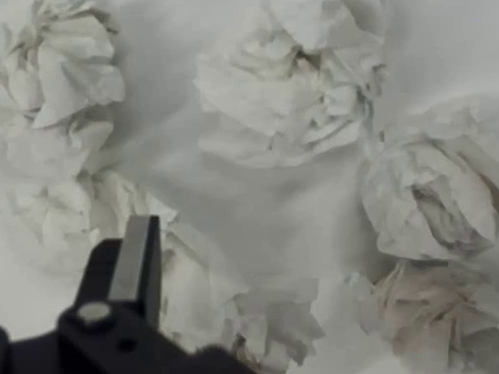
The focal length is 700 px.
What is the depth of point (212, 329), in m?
0.201
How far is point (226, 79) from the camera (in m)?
0.169
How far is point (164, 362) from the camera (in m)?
0.102
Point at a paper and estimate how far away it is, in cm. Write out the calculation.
Position in the image: (289, 83)
Endpoints: (197, 66), (381, 75)
Size in pixels = √((381 - 197)² + (75 - 66)²) = 184 px
Physical size ≈ 4.5 cm
Distance from the camera = focal length · physical size / size in pixels = 700 · 4.5 / 184 = 17.1 cm
